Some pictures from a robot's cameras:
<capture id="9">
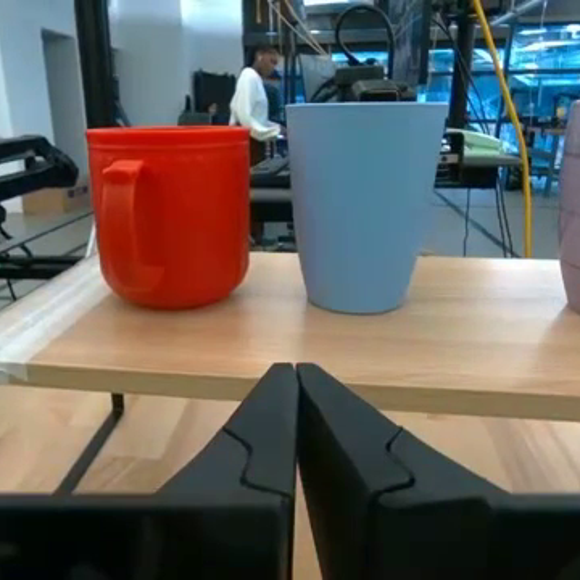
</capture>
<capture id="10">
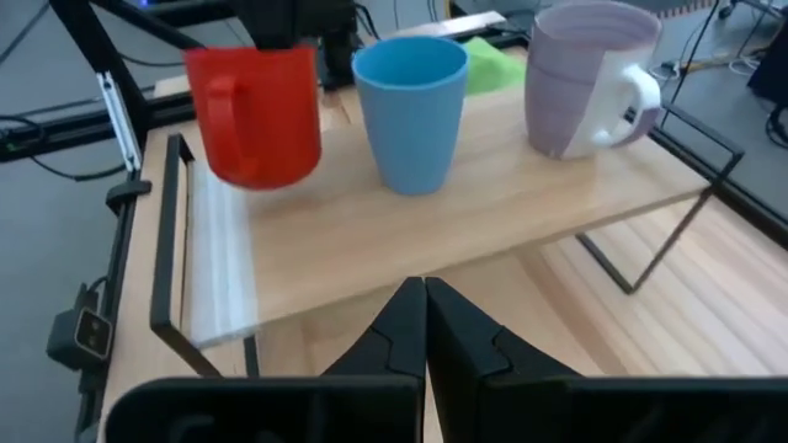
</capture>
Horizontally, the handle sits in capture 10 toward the right.
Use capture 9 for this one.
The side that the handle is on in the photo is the left.
